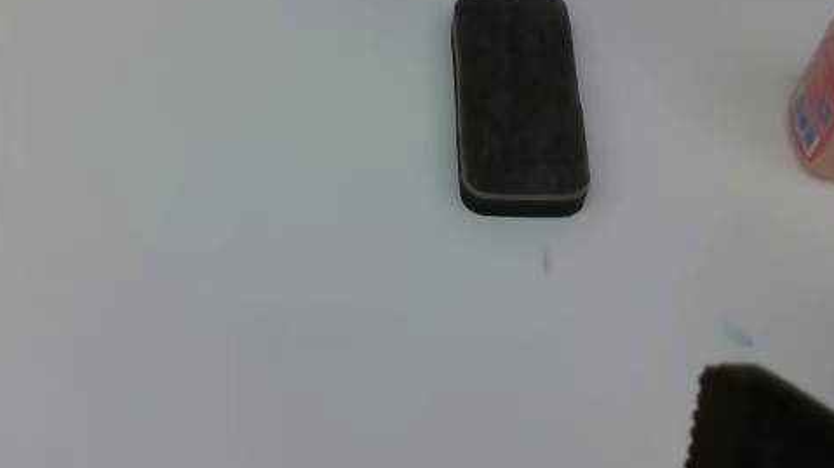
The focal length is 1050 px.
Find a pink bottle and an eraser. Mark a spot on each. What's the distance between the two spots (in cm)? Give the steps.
Pink bottle: at (826, 98), depth ≈ 41.0 cm
Eraser: at (523, 101), depth ≈ 43.8 cm
Gap across the image ≈ 11.0 cm
Depth gap = 43.8 − 41.0 = 2.8 cm
Distance = √(gap across the image² + depth gap²) = √(11.0² + 2.8²) = 11.4 cm
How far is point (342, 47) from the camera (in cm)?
47.7
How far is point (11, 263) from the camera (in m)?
0.419
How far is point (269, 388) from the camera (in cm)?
38.6
